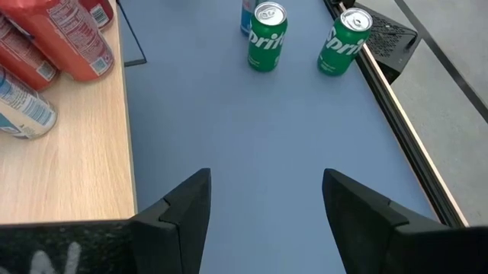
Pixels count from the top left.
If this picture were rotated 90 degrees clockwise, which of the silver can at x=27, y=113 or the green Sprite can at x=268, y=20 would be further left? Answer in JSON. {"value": "the silver can"}
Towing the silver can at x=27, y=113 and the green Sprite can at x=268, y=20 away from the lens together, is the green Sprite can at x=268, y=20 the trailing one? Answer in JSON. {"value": "no"}
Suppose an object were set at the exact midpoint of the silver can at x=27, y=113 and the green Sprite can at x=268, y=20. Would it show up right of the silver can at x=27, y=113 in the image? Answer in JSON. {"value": "yes"}
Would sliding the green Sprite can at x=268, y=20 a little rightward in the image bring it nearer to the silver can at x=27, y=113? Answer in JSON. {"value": "no"}
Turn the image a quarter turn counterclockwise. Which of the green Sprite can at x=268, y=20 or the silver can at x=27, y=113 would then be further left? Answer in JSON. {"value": "the green Sprite can"}
